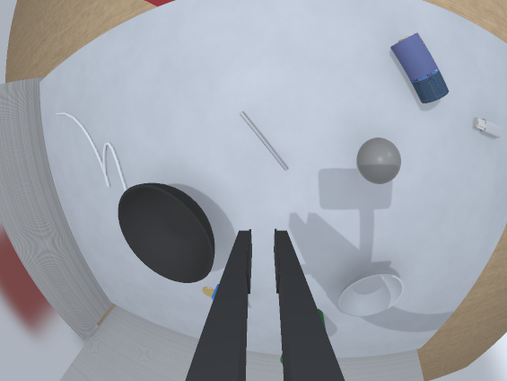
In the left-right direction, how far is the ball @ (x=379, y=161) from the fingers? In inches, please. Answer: Approximately 4 in right.
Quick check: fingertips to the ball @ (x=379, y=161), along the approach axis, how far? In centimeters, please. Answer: About 5 cm.
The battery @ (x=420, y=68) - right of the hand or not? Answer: yes
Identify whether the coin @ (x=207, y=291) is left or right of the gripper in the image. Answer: Left.
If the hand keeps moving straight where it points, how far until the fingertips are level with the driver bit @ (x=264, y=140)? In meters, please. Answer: 0.11 m from the fingertips.
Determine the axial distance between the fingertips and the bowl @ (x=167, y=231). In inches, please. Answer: It's 5 in.
